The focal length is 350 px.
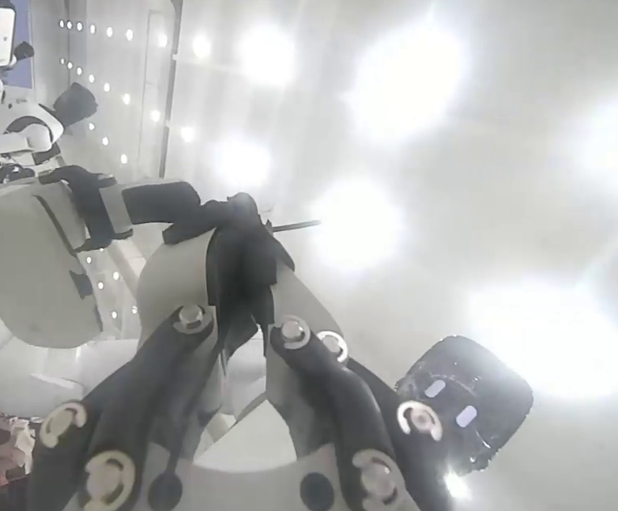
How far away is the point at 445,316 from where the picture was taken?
403.0 cm

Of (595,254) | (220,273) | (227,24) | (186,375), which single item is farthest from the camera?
(227,24)

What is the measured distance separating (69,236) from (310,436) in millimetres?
115

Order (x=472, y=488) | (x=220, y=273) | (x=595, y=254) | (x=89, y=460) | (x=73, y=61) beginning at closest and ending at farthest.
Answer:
(x=89, y=460) → (x=220, y=273) → (x=595, y=254) → (x=472, y=488) → (x=73, y=61)

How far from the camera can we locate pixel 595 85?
3057mm

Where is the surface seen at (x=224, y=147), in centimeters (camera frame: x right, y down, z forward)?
(-141.2, -175.8, 544.2)

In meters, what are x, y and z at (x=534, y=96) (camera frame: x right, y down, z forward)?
(1.832, -1.359, 3.292)

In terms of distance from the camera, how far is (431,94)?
3.784 m

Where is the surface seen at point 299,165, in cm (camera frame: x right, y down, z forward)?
(-19.6, -124.6, 480.8)

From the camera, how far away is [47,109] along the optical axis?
5.583 feet

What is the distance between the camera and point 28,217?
11.8 centimetres

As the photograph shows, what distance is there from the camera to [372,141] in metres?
4.216

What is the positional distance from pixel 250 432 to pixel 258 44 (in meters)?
5.537

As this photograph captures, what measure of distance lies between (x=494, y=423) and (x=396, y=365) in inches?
157.94

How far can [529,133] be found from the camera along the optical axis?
3.342m

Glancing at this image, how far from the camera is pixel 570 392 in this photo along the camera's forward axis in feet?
12.002

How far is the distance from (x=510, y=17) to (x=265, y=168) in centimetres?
307.5

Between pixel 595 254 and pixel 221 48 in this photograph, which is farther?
pixel 221 48

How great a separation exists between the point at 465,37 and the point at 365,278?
2645 mm

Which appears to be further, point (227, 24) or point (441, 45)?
point (227, 24)

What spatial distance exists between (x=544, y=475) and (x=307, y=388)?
4.796 metres

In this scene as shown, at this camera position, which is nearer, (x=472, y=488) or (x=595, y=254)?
(x=595, y=254)

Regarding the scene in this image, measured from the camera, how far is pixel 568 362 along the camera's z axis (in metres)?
3.605
